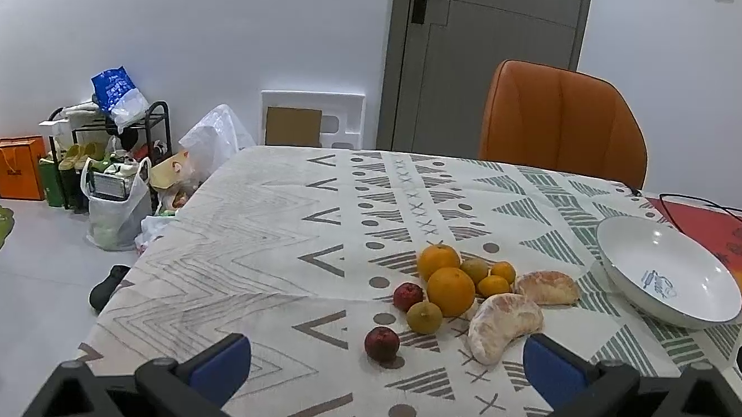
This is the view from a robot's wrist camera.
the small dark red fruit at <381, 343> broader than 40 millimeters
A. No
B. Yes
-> A
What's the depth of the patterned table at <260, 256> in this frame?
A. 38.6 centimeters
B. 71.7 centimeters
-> A
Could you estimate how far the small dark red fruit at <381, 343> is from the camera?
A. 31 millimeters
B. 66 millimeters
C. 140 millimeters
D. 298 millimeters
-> D
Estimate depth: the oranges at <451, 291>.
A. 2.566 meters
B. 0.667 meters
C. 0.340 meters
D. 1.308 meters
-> C
